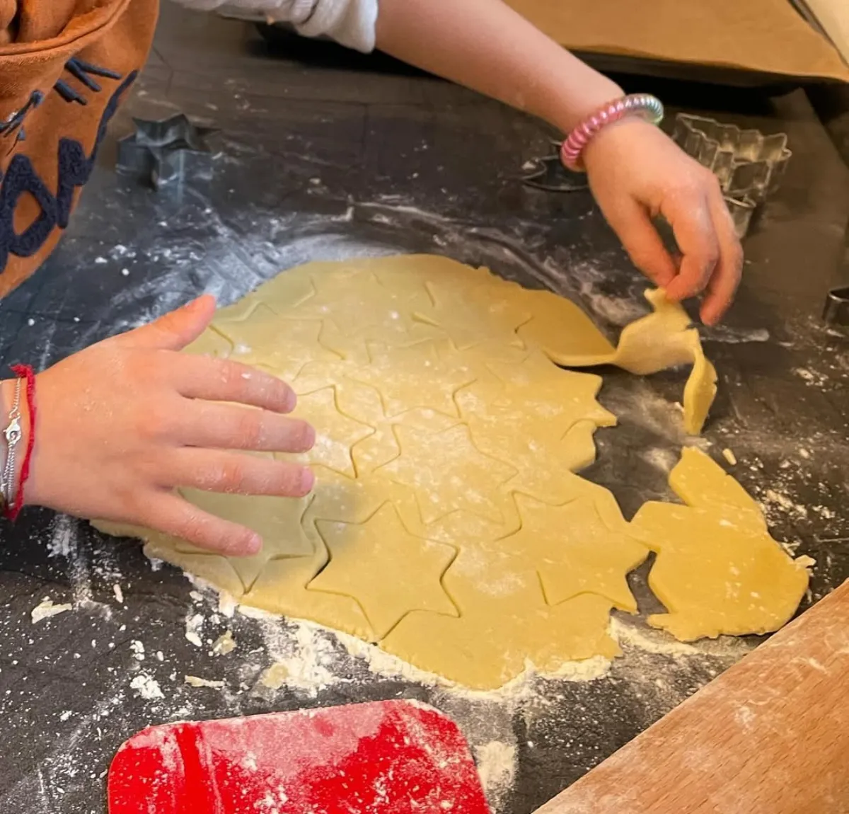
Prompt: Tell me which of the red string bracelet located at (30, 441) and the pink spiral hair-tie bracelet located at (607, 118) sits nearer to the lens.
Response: The red string bracelet, it seems.

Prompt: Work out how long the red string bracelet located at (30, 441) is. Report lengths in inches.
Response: I'd put the red string bracelet located at (30, 441) at 2.4 inches.

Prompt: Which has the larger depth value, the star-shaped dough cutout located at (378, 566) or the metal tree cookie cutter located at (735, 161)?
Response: Probably the metal tree cookie cutter.

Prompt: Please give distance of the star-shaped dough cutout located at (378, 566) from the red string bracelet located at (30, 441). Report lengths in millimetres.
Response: I get 148 millimetres.

